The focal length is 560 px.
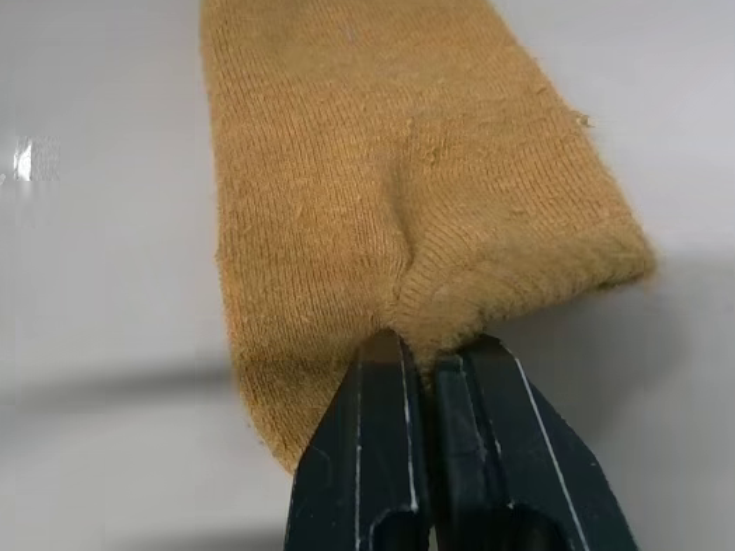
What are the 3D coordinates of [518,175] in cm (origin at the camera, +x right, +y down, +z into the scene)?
(3.0, -2.0, 11.1)

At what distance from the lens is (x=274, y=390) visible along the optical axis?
3.81 inches

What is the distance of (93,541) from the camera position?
9.6 cm

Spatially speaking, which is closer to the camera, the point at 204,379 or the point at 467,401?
the point at 467,401

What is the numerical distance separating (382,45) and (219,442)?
0.10 meters

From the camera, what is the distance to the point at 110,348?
0.11 metres

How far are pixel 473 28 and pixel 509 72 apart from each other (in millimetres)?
17

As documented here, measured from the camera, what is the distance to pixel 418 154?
0.12 m

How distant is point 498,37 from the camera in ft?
0.44

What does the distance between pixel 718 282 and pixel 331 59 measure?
10.0 cm

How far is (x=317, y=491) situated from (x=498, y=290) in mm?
47

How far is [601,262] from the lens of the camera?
3.82 inches

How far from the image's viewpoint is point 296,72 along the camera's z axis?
128 mm

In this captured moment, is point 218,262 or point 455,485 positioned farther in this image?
point 218,262

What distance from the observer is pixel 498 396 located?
7.0cm

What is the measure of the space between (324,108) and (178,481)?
8.1 cm

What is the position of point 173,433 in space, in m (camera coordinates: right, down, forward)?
(-0.037, 0.030, 0.103)

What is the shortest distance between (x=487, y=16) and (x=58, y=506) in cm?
14.2

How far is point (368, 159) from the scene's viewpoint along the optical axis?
114mm

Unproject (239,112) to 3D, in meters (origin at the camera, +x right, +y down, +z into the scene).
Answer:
(-0.028, -0.036, 0.122)

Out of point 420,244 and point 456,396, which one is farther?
point 420,244
